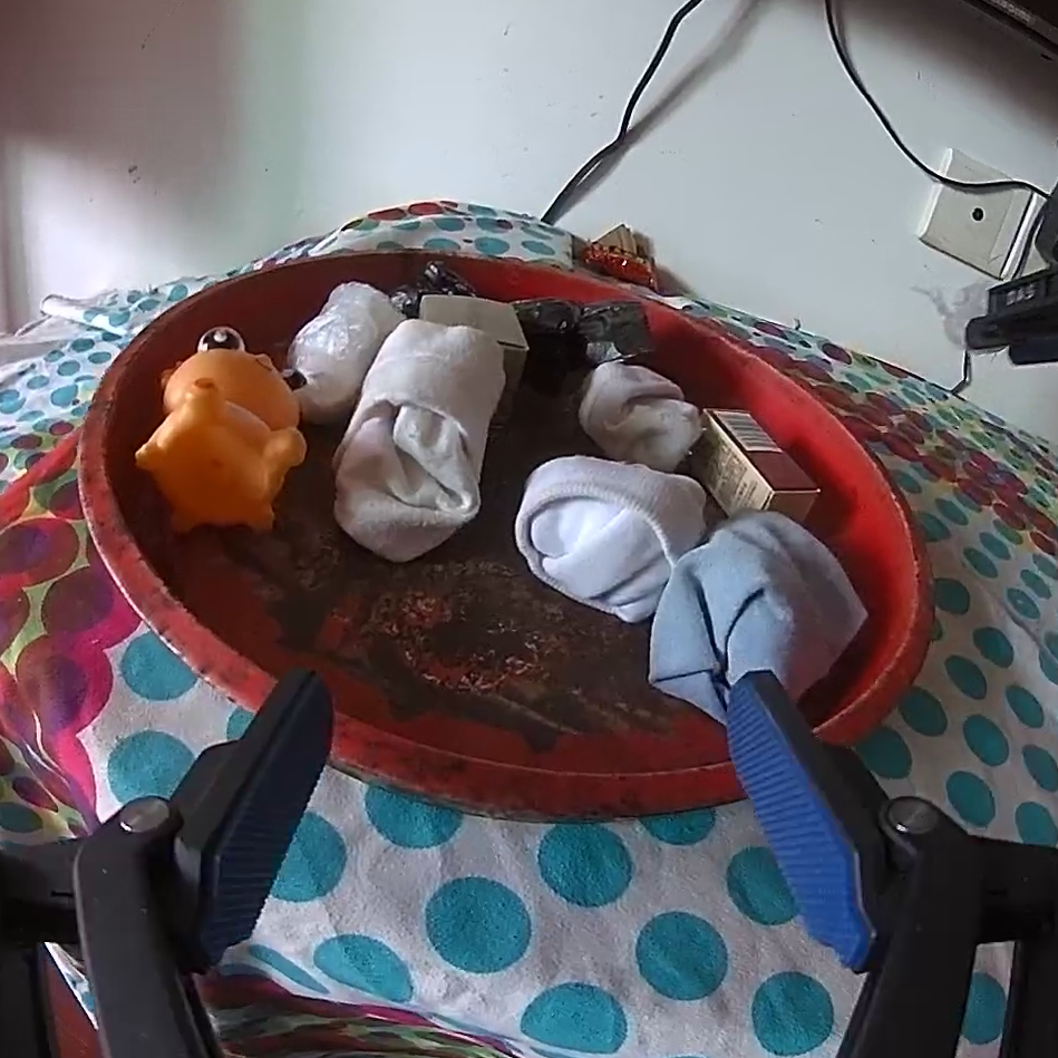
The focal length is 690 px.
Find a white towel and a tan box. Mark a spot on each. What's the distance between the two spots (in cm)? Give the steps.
White towel: pixel (413, 447), depth ≈ 21.5 cm
Tan box: pixel (747, 472), depth ≈ 27.6 cm
Offset across the image ≈ 12.8 cm
Depth offset = 27.6 - 21.5 = 6.1 cm
Straight-line distance = √(offset across the image² + depth offset²) = √(12.8² + 6.1²) = 14.2 cm
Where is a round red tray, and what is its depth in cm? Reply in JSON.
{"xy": [486, 693], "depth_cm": 19.2}
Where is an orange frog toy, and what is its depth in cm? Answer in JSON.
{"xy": [226, 447], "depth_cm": 19.3}
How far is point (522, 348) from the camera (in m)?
0.283
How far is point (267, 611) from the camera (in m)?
0.196
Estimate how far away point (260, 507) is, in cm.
20.6
